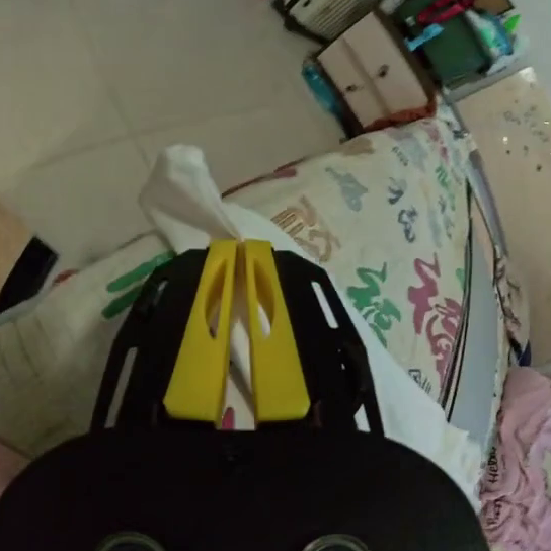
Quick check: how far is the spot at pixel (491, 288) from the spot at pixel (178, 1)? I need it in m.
1.683
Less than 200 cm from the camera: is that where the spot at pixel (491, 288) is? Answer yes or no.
yes
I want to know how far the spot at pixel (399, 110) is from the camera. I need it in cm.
103.6
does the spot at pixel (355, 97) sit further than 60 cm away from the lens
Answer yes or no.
yes
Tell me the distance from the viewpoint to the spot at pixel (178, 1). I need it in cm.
73.1
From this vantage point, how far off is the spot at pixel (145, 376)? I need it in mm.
67
